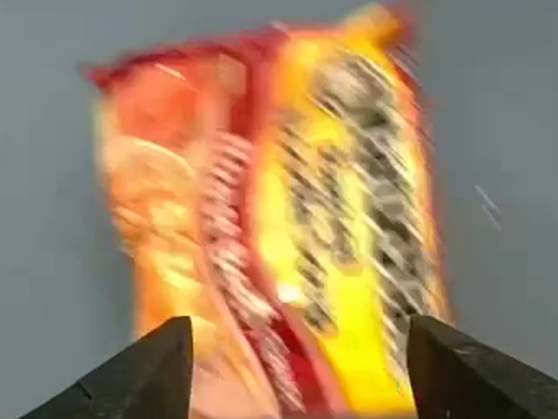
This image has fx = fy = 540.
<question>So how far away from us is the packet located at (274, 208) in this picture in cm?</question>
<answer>It's 16cm away.</answer>
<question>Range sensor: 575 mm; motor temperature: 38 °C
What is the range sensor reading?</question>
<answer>575 mm</answer>
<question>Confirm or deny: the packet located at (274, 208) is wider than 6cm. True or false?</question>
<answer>True.</answer>
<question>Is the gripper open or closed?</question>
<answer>The gripper is open, with a gap between its two fingers.</answer>
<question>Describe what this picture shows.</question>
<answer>A blurry, shiny packet in red, yellow and orange lies on a plain grey surface, with two dark gripper fingers at the bottom edge.</answer>
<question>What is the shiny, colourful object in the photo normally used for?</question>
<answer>Holding packaged food</answer>
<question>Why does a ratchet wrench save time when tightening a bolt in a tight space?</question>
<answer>It lets you swing the handle back without lifting the wrench off the bolt.</answer>
